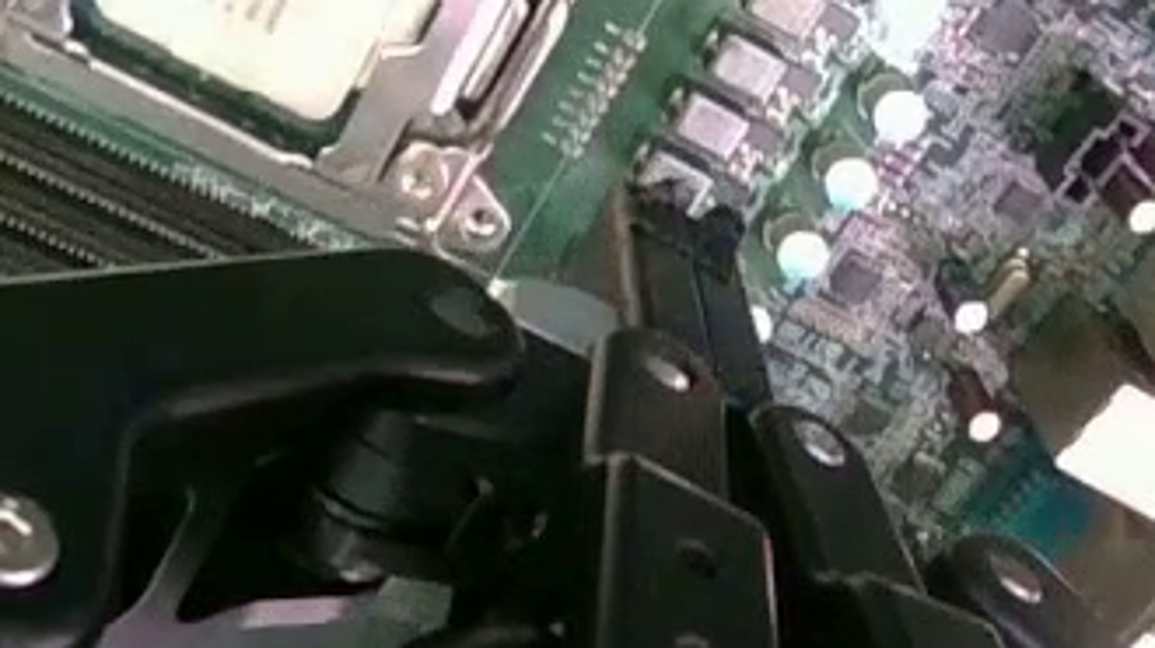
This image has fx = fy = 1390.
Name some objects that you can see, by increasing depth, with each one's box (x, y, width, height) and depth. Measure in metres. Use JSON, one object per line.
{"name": "silver cylindrical capacitor", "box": [858, 74, 73, 73], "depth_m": 0.202}
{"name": "silver cylindrical capacitor", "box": [816, 140, 66, 74], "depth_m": 0.208}
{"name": "silver cylindrical capacitor", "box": [763, 214, 70, 77], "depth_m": 0.214}
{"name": "silver cylindrical capacitor", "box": [931, 256, 63, 80], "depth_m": 0.214}
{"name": "silver cylindrical capacitor", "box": [948, 368, 60, 80], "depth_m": 0.226}

